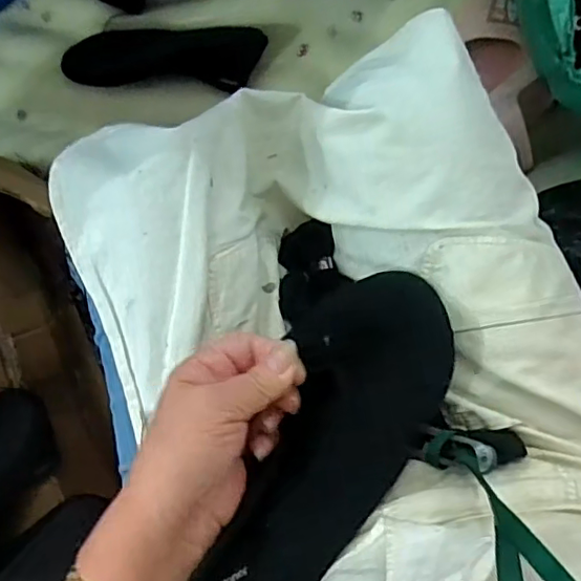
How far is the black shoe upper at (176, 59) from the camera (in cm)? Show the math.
Opposite edges: (61, 59), (260, 59)
Physical span ≈ 25.4 cm
Span in the image = 260 − 61 = 199 px
Focal length ≈ 600 px
Distance from the camera = focal length × physical span ÷ span in the image = 600 × 25.4 ÷ 199 = 76.6 cm
